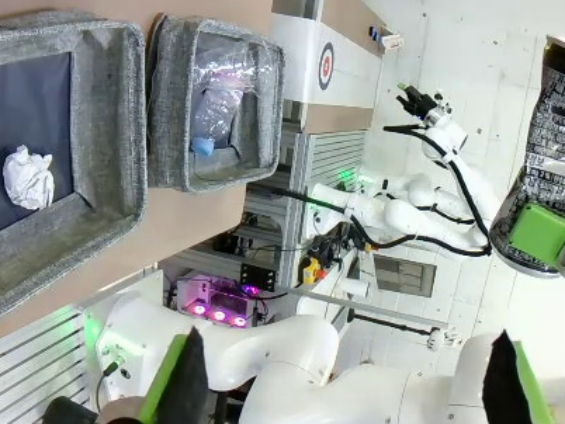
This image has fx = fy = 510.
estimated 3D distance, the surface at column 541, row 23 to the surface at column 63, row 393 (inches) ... 148
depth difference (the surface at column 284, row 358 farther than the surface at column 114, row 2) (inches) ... 11
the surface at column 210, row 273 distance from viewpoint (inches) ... 84
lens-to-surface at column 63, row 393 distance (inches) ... 31
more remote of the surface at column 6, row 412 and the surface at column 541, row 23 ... surface at column 541, row 23
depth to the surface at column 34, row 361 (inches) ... 28
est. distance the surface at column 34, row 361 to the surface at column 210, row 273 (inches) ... 56
